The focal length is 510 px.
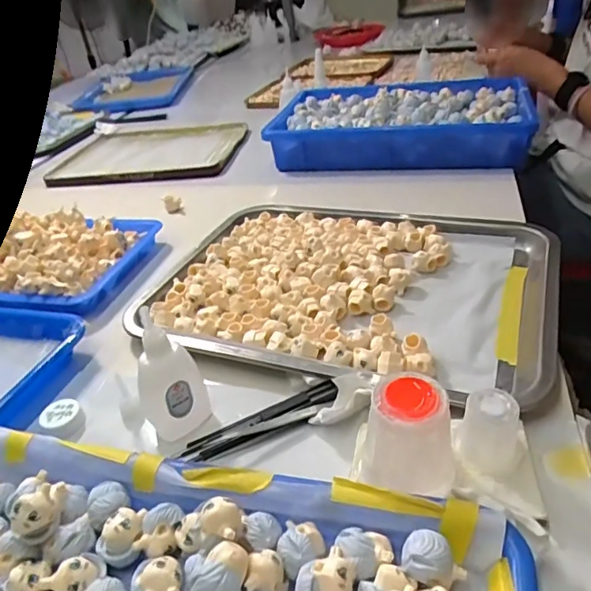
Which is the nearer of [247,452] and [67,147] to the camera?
[247,452]

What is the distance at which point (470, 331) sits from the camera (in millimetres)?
414

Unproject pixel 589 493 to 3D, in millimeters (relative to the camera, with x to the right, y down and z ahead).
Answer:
(165, 111, 285)

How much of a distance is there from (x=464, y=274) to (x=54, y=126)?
36.60 inches

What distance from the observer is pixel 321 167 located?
0.739 m

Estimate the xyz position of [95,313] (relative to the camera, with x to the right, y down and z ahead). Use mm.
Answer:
(-200, 18, 508)

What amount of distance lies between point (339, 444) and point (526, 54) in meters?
0.851

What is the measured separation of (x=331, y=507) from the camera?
26.8 cm

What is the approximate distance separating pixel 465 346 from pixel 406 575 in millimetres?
199

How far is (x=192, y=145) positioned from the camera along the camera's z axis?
2.943 ft

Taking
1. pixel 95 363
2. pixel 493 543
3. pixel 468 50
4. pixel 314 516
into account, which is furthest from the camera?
pixel 468 50

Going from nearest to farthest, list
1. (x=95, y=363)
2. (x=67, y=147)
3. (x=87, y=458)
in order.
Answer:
(x=87, y=458)
(x=95, y=363)
(x=67, y=147)

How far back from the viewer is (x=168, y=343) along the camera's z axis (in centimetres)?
32.8

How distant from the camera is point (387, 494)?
0.862 feet

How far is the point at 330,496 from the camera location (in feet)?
0.880

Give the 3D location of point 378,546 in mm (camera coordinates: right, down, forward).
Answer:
(41, 124, 252)

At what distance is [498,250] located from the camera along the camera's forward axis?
1.656 ft

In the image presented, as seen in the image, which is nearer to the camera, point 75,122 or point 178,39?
point 75,122

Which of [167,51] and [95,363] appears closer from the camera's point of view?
[95,363]

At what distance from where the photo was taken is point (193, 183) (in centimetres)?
76.0

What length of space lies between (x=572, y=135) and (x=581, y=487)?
848mm

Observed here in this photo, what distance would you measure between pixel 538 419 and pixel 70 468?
0.981ft

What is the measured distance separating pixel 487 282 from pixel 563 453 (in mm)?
197
